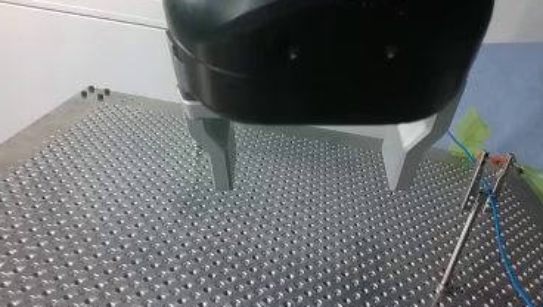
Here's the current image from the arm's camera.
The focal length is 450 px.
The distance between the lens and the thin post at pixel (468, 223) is 0.450 meters.
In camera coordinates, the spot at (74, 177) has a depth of 0.582 meters.
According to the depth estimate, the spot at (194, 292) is 0.436 meters from the camera.
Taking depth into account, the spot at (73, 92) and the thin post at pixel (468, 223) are 1.206 meters apart.
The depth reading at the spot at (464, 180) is 0.737 meters.
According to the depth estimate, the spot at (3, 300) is 0.397 meters from the camera.
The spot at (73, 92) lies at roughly 1.334 meters from the camera.
